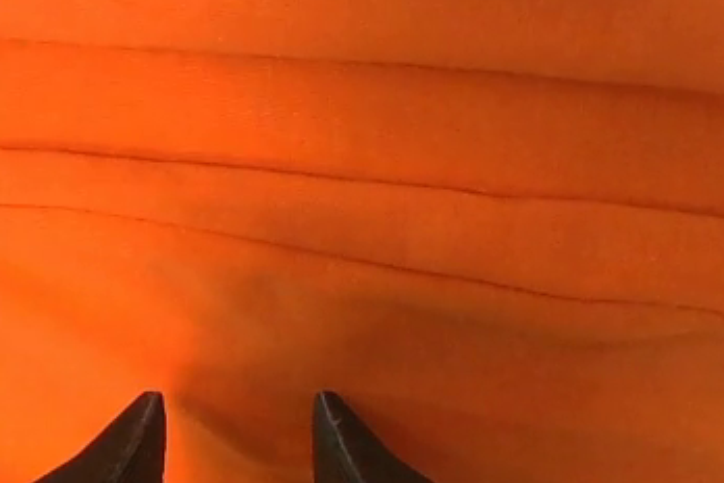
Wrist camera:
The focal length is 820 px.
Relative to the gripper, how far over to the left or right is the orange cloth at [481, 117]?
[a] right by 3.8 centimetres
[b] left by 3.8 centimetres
a
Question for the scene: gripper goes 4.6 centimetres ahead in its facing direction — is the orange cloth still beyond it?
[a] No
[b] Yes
a
